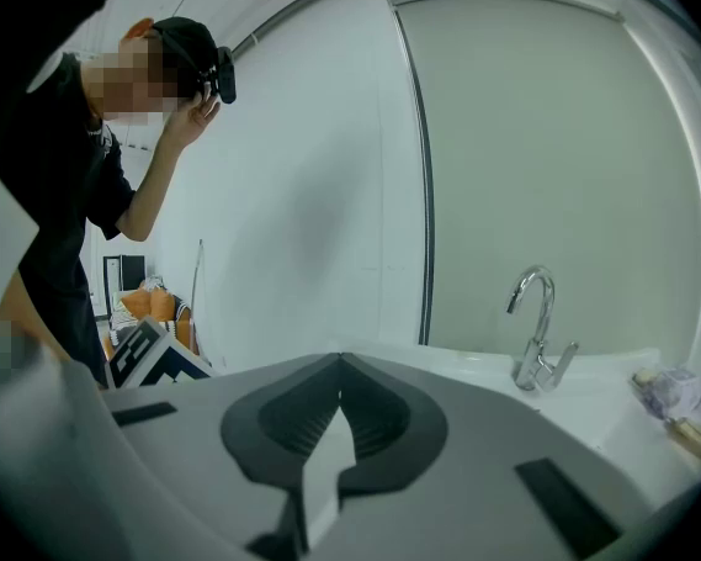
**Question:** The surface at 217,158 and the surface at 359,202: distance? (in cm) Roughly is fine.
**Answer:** 101

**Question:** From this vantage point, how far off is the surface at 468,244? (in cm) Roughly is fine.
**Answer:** 51

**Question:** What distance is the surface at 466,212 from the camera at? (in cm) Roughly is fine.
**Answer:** 50

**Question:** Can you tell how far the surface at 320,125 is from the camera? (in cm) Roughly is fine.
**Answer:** 50

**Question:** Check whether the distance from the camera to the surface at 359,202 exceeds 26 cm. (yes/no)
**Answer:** yes

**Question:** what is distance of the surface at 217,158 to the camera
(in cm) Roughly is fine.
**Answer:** 81

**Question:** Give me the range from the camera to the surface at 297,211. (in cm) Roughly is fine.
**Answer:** 58

